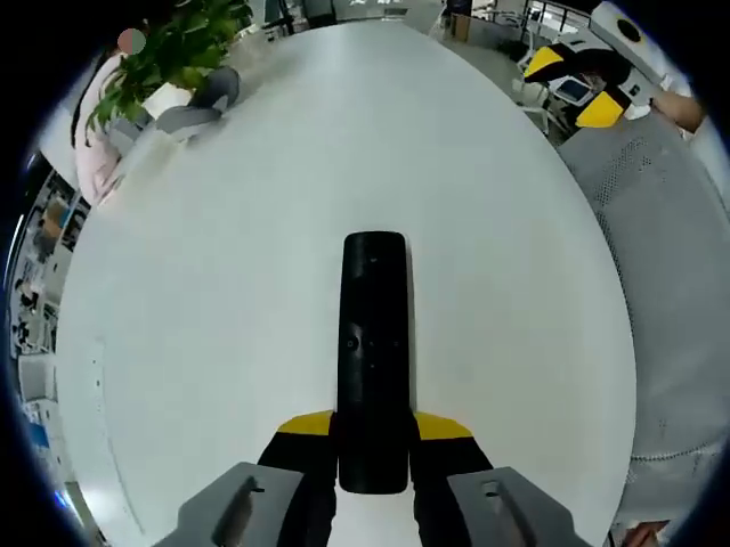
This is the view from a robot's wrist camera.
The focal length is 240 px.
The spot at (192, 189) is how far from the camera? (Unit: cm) around 19.8 cm
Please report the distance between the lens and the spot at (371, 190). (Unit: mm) around 173 mm
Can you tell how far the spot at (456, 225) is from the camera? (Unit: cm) around 16.0 cm
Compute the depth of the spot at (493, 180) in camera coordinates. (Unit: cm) around 17.2 cm
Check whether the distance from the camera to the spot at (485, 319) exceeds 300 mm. no
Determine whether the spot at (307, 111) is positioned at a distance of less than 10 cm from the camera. no
